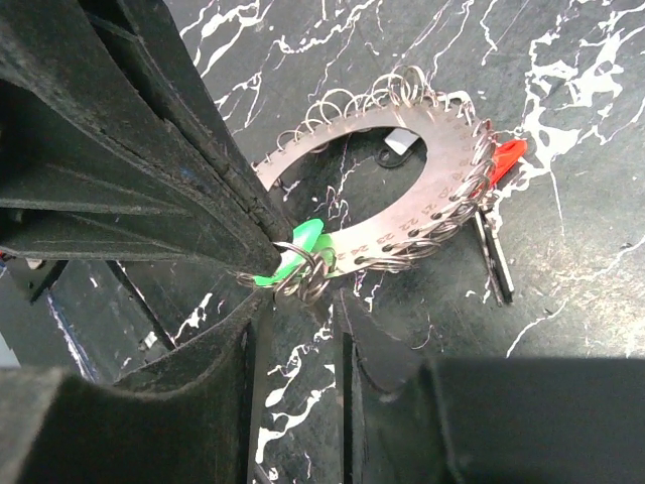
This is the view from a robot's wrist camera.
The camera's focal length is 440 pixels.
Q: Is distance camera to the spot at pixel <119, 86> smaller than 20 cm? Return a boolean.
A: true
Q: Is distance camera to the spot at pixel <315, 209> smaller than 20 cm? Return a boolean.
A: false
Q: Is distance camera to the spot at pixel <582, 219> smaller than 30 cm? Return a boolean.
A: true
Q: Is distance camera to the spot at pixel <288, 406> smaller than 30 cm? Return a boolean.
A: true
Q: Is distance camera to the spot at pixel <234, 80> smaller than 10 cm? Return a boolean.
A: false
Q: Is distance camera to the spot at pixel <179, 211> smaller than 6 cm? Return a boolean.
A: false
